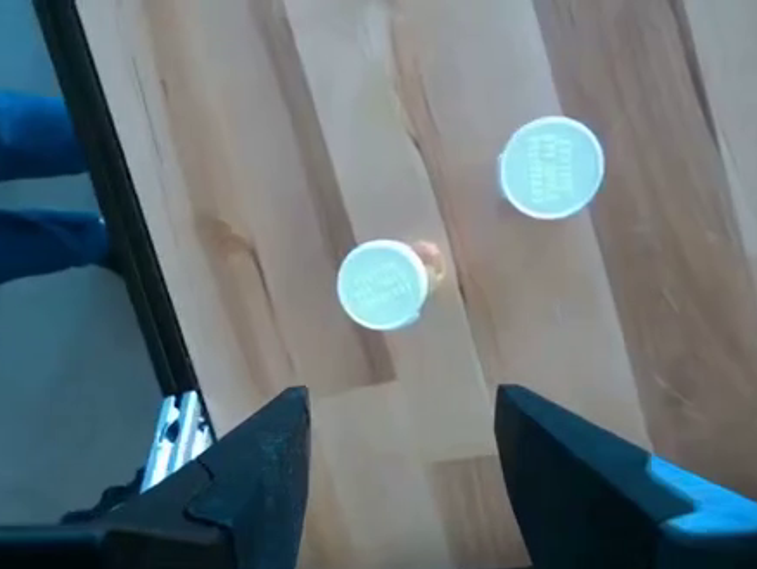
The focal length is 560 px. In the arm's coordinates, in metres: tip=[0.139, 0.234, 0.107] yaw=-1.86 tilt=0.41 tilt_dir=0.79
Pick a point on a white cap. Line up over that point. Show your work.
White cap: pixel (384, 274)
Spot straight below the gripper: (494, 310)
Offset right in the image ≈ -0.024 m
Offset up in the image ≈ 0.019 m
Image right, in the arm's axes = (cos(yaw), sin(yaw)) = (cos(-1.86), sin(-1.86)) = (-0.285, -0.958)
Image up, in the arm's axes = (-sin(yaw), cos(yaw)) = (0.958, -0.285)
Move = offset right × image right + offset up × image up = -0.024 × (-0.285, -0.958) + 0.019 × (0.958, -0.285) = (0.025, 0.018) m
Target = tip + move = (0.139, 0.234) + (0.025, 0.018) = (0.164, 0.252) m
Length of the move = √(0.025² + 0.018²) = 0.031 m
Lined up already (within 0.02 m)? 0.031 ≥ 0.02, so no
